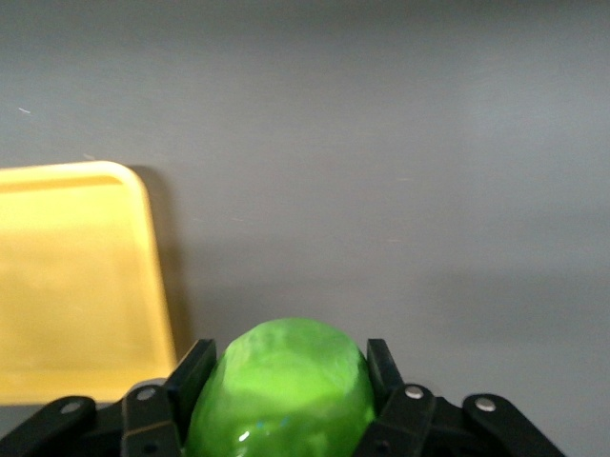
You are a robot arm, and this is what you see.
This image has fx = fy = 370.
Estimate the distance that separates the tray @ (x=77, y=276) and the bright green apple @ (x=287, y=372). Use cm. 38.3 cm
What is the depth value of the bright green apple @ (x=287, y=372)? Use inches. 4.6 in
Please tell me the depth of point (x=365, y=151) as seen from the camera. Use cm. 36.3 cm
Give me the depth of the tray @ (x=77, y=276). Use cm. 40.8 cm
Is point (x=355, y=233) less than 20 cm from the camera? no
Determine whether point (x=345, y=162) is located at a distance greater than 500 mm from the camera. no
